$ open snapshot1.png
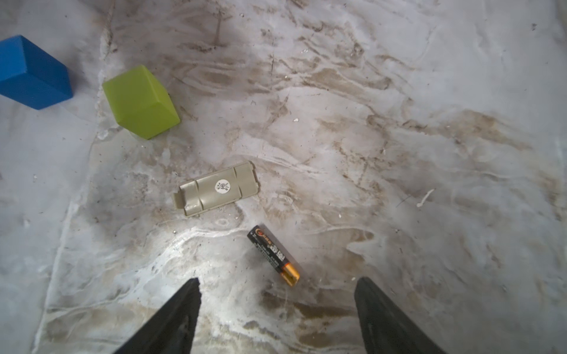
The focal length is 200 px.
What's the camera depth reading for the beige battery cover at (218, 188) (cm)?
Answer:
Approx. 14.6 cm.
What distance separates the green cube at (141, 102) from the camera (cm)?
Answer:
Approx. 12.9 cm.
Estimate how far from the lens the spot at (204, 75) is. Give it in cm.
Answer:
Approx. 16.5 cm.
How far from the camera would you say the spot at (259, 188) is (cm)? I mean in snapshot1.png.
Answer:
Approx. 14.9 cm.
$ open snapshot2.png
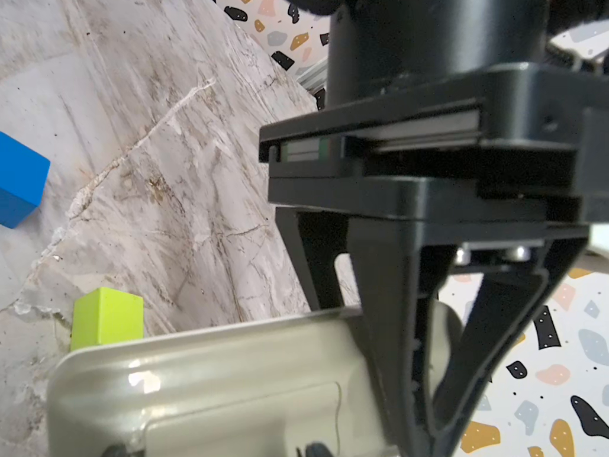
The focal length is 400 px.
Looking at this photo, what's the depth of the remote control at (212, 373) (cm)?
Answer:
Approx. 10.0 cm.
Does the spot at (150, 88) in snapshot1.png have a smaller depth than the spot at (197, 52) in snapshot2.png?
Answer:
Yep.
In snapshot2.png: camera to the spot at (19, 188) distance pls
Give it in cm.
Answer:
Approx. 17.4 cm.
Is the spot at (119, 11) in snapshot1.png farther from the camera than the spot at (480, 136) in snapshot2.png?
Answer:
Yep.
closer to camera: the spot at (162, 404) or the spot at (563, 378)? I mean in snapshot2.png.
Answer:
The spot at (162, 404).
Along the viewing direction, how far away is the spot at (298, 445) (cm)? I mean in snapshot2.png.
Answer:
Approx. 11.1 cm.
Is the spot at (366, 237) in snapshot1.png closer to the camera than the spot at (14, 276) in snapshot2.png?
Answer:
Yep.
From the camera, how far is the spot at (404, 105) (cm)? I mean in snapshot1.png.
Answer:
Approx. 16.1 cm.
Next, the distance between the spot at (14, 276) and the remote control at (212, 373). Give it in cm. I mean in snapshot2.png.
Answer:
Approx. 15.4 cm.
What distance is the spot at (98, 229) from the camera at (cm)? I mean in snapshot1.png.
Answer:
Approx. 14.3 cm.
